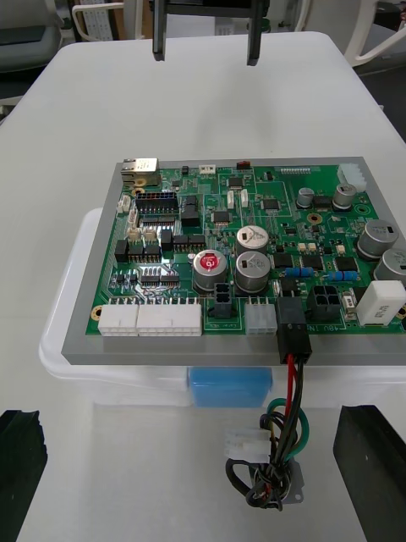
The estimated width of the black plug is 1.3 centimetres.
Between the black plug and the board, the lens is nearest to the black plug.
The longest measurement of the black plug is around 3.0 centimetres.
